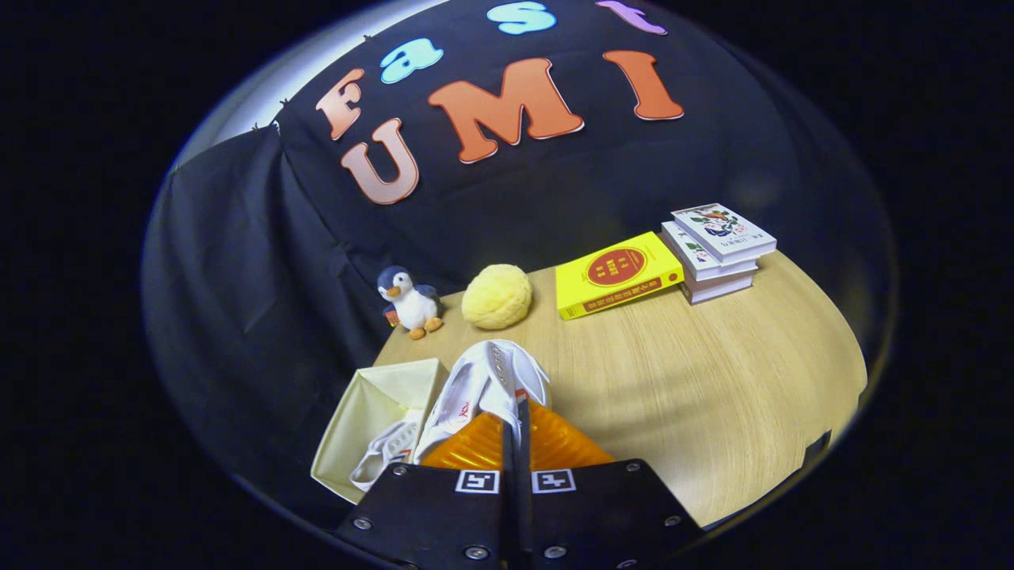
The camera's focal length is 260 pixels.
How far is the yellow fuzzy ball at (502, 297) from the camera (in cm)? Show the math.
True size: about 15.3 cm
Opposite edges: (462, 297), (532, 297)
Apparent size = 532 - 462 = 70 px
Distance = focal length * true size / apparent size = 260 * 15.3 / 70 = 56.8 cm
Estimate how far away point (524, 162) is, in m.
0.61
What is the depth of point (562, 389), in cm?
39.3
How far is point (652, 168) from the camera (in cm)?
54.1
